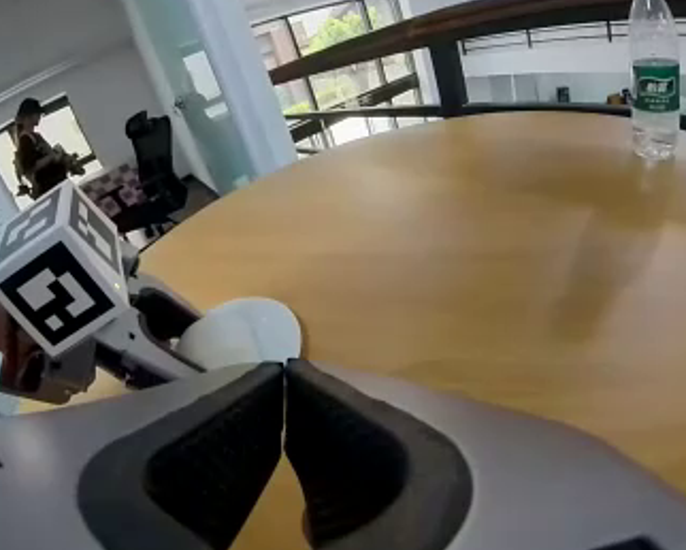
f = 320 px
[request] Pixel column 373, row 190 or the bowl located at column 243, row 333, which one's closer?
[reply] The bowl located at column 243, row 333
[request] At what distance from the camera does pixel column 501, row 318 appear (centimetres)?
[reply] 25.5 centimeters
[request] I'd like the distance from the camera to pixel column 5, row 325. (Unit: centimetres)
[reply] 15.5 centimeters
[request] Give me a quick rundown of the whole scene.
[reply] A round-edged wooden table fills most of the view, with a clear green-labelled bottle near the far right and a white dish near a second gripper carrying a black-and-white marker cube on the left. The camera's own dark-tipped jaws are at the bottom. Behind the table there are a railing, windows, a black office chair and a person standing at the far left.
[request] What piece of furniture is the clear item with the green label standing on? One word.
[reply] Table
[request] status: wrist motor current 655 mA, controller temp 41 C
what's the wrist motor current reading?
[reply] 655 mA
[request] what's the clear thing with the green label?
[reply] A plastic bottle
